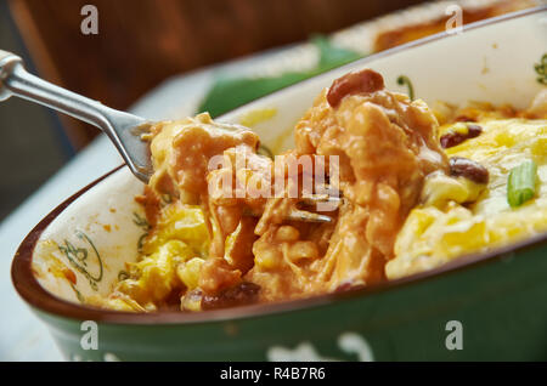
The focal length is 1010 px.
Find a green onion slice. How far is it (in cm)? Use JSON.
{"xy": [522, 183], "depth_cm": 24.4}
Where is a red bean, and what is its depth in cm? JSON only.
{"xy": [232, 296], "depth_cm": 26.5}
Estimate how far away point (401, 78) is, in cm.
34.3
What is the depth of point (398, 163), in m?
0.24
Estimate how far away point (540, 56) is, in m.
0.33
